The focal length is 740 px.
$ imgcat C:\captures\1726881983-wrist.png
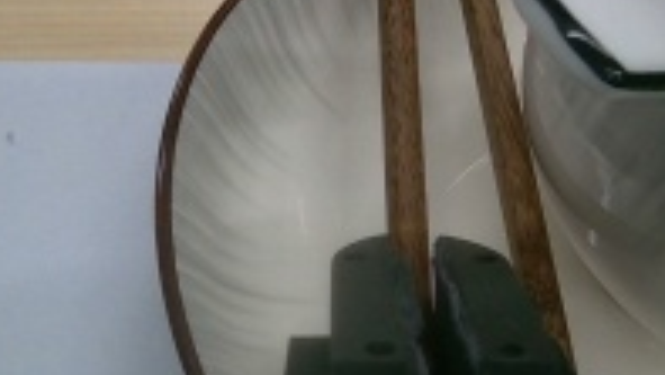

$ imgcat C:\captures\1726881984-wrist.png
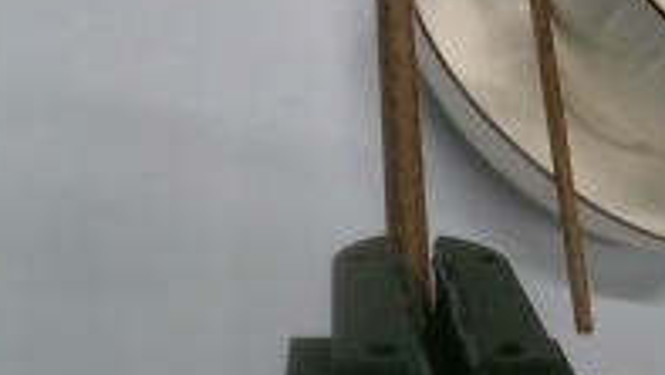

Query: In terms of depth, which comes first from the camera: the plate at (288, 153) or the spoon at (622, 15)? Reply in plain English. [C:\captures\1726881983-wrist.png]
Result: Between the plate at (288, 153) and the spoon at (622, 15), the one closer to the camera is the spoon.
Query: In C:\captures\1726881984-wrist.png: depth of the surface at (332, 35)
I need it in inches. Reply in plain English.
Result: Judging by eye, the surface at (332, 35) is 11.5 in from the camera.
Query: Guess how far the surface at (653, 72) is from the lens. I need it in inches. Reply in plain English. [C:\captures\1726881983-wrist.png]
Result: From the lens, the surface at (653, 72) is about 2.6 in away.
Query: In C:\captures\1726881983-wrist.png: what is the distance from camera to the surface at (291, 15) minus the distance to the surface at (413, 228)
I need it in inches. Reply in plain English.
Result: Measured from the camera, the surface at (291, 15) sits behind the surface at (413, 228) by 1.9 in.
